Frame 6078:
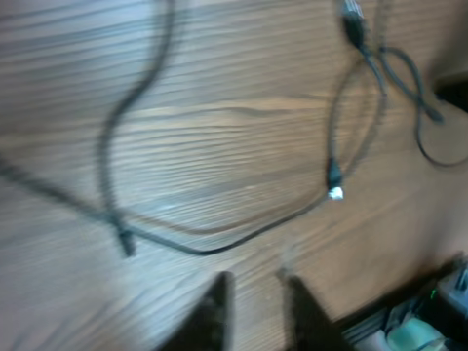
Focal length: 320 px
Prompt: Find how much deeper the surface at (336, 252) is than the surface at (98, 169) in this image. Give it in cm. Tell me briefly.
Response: Something like 17.6 centimeters.

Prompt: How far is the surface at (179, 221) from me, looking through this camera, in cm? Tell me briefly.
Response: The surface at (179, 221) sits about 28.4 centimeters away.

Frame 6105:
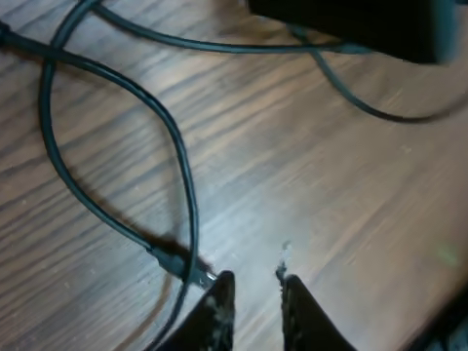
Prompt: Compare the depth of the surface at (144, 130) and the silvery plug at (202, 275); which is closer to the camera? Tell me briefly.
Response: That would be the surface at (144, 130).

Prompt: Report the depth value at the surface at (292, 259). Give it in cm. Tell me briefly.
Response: 22.3 centimeters, roughly.

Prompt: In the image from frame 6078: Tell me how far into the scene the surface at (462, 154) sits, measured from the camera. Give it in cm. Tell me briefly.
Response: Somewhere near 45.4 centimeters.

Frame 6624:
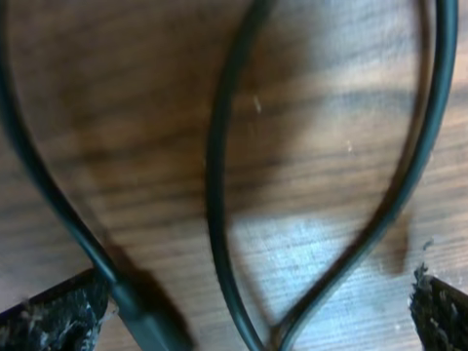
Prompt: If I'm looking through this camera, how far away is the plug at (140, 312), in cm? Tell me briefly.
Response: I'd estimate 10.1 centimeters.

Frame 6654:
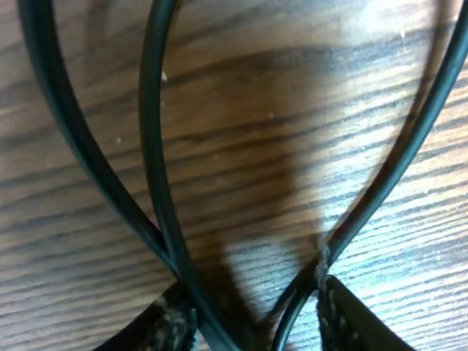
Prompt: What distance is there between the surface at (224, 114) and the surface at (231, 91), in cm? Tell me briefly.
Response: Roughly 0.6 centimeters in a straight line.

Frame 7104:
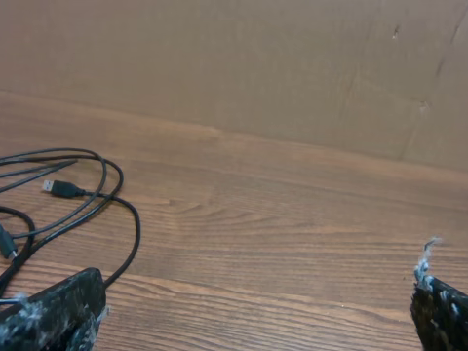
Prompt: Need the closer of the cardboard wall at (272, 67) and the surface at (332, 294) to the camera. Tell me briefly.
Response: The surface at (332, 294) is the nearer one.

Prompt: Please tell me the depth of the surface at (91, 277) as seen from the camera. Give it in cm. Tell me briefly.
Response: That's 9.2 centimeters.

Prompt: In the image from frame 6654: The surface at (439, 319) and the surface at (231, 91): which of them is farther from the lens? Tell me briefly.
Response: The surface at (439, 319) lies farther out.

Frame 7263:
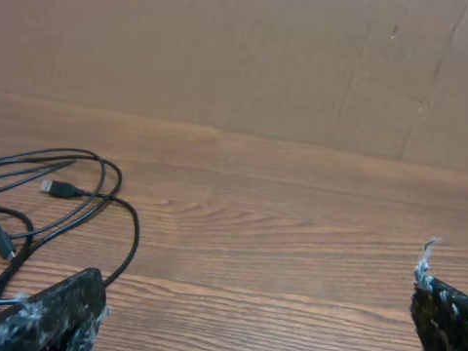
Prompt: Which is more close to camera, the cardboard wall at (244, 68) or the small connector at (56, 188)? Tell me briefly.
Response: The small connector is closest.

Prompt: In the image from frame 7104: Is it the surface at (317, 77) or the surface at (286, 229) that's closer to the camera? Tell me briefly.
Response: The surface at (286, 229), by the look of it.

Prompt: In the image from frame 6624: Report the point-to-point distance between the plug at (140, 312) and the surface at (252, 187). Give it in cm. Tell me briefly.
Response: Estimated: 5.4 centimeters.

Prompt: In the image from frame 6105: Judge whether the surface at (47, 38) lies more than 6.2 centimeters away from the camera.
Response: Yes.

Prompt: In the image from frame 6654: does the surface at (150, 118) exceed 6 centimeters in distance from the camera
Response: Yes.

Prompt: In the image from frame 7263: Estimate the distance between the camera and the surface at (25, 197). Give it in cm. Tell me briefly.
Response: Estimated at 37.7 centimeters.

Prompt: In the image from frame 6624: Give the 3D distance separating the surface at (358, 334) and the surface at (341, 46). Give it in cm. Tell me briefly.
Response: About 9.8 centimeters.

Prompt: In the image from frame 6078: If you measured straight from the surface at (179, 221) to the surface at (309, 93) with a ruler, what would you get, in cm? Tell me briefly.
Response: approx 16.4 centimeters

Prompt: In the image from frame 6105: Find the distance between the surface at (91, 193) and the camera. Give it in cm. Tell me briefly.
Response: Approximately 15.8 centimeters.

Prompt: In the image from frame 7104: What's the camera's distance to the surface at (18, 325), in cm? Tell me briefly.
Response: 6.7 centimeters or so.

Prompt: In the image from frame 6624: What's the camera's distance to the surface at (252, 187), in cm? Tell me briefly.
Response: It's about 8.6 centimeters away.

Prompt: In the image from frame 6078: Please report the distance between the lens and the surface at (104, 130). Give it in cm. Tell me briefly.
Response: The depth is 22.6 centimeters.

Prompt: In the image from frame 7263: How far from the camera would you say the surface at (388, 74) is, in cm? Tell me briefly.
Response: I'd say 54.4 centimeters.

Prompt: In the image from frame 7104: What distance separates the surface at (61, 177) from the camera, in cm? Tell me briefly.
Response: 41.7 centimeters or so.

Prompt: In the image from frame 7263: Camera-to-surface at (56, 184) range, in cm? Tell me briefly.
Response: Approximately 38.4 centimeters.

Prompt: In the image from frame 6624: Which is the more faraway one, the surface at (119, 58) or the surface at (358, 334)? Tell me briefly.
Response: the surface at (358, 334)

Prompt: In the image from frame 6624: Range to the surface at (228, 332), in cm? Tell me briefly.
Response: Looks like 11.0 centimeters.

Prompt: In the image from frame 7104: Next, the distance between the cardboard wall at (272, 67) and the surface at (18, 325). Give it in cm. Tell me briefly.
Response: 55.4 centimeters

